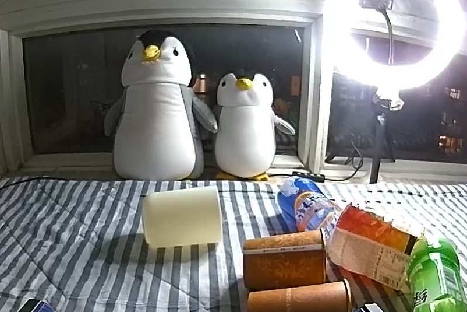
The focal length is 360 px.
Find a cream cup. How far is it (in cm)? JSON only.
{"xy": [181, 218], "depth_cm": 45.2}
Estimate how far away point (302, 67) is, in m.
0.733
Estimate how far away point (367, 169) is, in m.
0.728
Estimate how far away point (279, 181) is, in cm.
73.6
